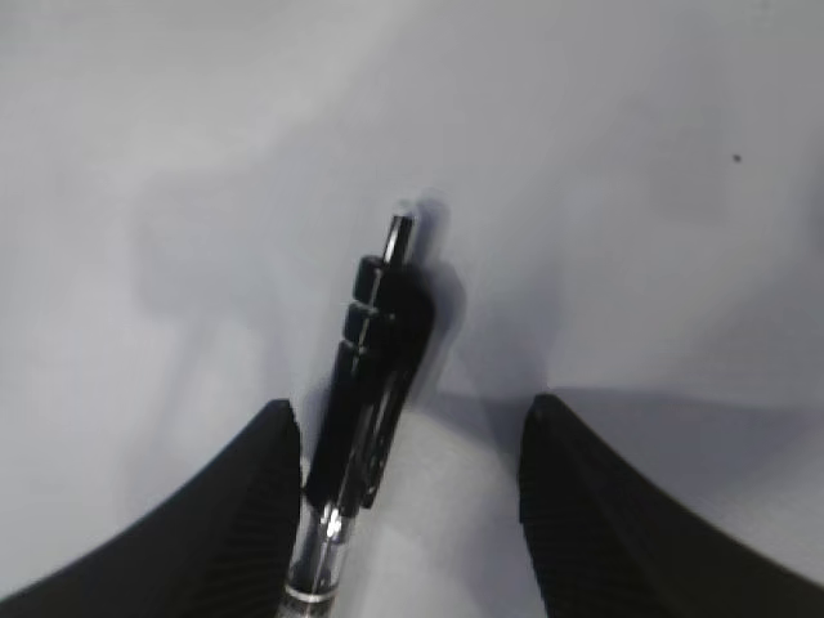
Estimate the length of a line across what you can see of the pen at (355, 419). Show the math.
Actual size ≈ 1.4 cm
Edges: (325, 412), (394, 429)
Apparent size = √((394 - 325)² + (429 - 412)²) = 71 px
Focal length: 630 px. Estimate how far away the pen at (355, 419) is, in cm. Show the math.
Distance = focal length · actual size / apparent size = 630 · 1.4 / 71 = 12.4 cm
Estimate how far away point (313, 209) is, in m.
0.12
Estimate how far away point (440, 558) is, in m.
0.13
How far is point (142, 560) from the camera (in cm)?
6.8
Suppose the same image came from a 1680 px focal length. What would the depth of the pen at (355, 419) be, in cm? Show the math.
Distance = focal length · actual size / apparent size = 1680 · 1.4 / 71 = 33.1 cm
